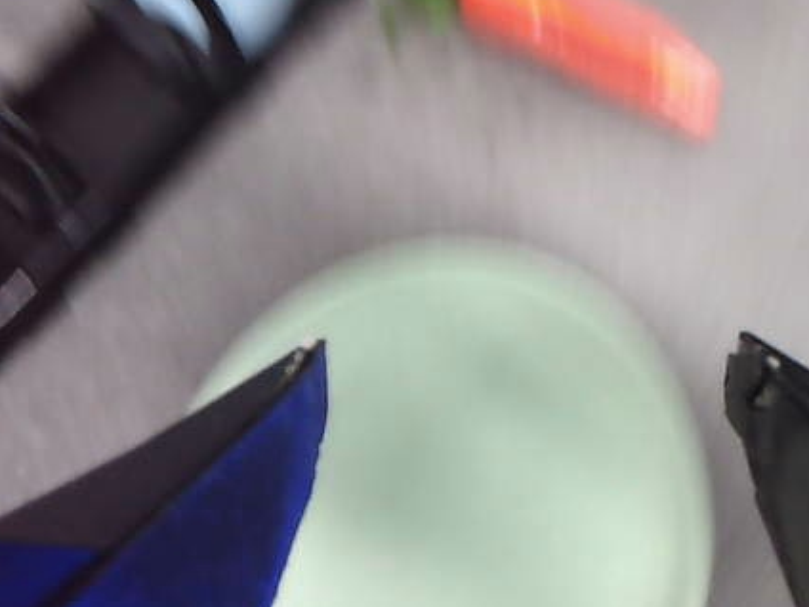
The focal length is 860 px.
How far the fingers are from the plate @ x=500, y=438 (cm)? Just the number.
21

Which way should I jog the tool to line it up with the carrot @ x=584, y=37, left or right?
right

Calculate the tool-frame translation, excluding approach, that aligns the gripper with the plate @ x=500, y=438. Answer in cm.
1 to the left, 13 down

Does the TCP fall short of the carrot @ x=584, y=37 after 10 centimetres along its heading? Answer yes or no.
yes

